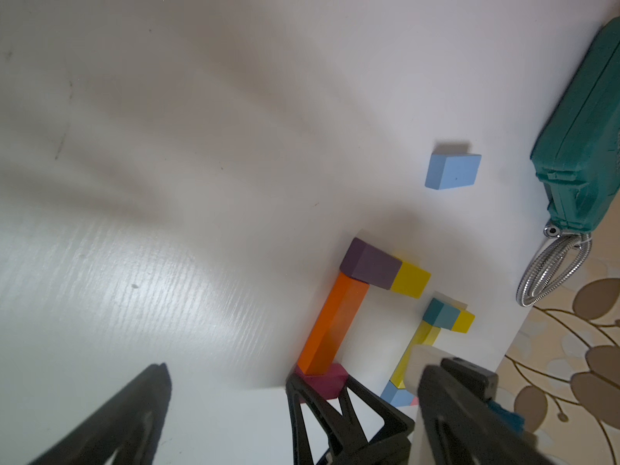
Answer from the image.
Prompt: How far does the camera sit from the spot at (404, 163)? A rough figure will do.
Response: 23 centimeters

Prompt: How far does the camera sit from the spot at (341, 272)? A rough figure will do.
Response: 23 centimeters

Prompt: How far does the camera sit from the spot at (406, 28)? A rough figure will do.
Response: 18 centimeters

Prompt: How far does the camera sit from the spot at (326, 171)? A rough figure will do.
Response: 18 centimeters

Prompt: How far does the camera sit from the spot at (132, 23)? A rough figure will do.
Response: 10 centimeters

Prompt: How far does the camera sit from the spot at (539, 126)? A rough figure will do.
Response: 34 centimeters

